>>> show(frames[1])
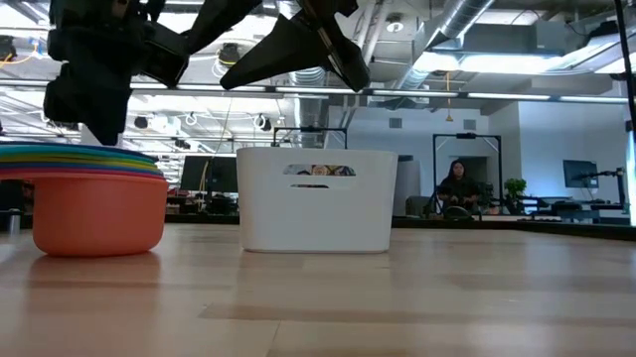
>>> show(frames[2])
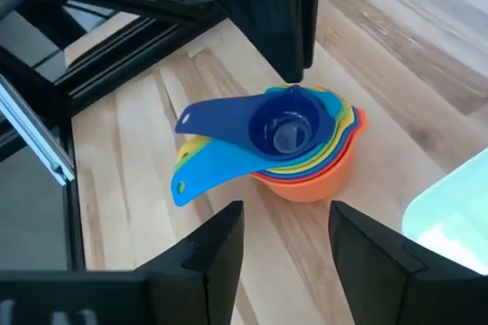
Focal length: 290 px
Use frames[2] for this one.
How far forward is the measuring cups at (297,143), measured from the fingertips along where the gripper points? Approx. 9.8 centimetres.
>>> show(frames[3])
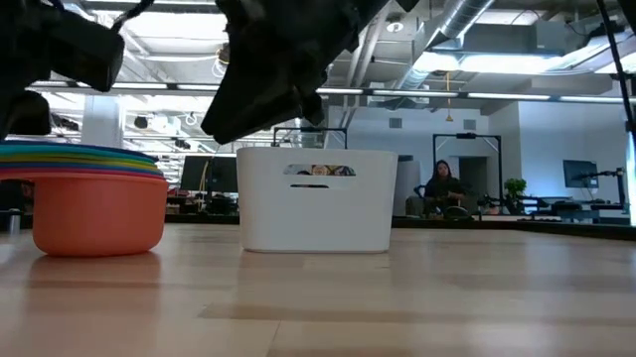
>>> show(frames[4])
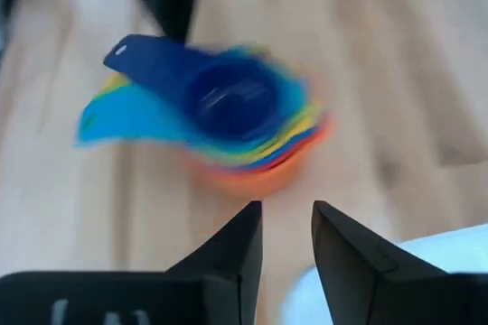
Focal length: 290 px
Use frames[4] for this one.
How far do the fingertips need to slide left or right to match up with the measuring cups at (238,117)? 2.3 centimetres left.
